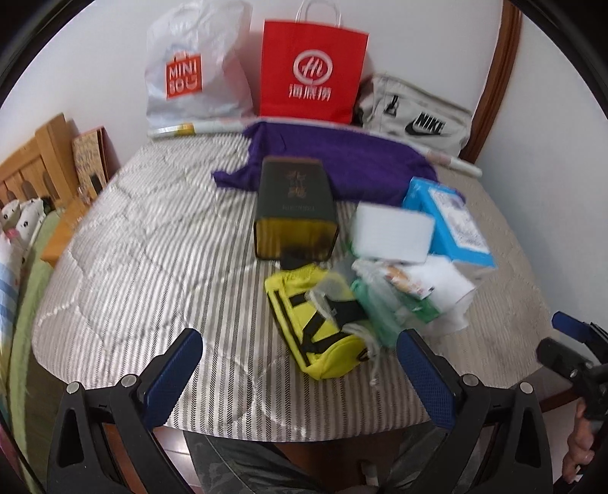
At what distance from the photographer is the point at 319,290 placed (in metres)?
0.196

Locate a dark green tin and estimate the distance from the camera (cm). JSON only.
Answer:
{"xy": [295, 205], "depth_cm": 21.4}

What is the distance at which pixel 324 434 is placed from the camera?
0.508 feet

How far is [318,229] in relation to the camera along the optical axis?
21.6cm

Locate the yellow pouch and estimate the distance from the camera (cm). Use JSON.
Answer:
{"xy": [315, 327], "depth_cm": 19.4}

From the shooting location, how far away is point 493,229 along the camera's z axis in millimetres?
376

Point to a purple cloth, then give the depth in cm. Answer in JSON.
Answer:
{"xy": [342, 160], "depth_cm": 40.3}

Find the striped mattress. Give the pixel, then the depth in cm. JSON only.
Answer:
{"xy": [152, 243], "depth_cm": 24.5}

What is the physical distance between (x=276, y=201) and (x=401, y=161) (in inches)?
14.27

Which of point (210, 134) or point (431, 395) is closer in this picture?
point (431, 395)

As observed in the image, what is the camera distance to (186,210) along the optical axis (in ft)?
0.938

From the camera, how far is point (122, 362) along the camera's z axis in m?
0.160

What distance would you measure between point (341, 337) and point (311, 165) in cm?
19.9

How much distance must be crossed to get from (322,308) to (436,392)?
0.123 m

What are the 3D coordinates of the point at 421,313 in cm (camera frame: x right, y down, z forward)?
(10.0, 4.1, 17.1)

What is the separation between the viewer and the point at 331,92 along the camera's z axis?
43.0 cm

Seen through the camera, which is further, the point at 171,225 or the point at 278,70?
the point at 278,70

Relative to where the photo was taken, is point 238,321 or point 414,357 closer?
point 414,357

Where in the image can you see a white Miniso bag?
[190, 76]

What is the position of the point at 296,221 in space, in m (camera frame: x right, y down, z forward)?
(-0.004, -0.038, 0.207)

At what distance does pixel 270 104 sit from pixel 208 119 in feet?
0.493

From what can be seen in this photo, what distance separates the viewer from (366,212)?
214 millimetres

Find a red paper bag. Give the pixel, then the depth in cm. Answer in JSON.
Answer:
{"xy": [312, 72], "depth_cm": 38.8}
